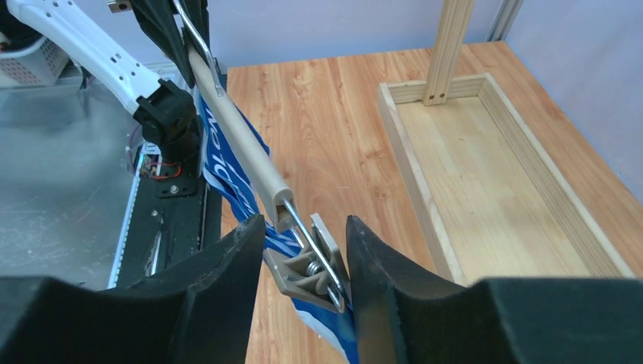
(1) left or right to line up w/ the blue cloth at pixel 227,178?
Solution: left
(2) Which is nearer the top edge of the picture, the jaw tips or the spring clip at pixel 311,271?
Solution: The jaw tips
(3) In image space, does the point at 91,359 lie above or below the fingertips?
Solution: Below
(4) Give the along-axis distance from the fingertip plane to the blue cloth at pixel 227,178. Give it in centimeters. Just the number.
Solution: 7.5
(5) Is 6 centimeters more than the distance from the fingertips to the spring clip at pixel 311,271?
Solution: Yes
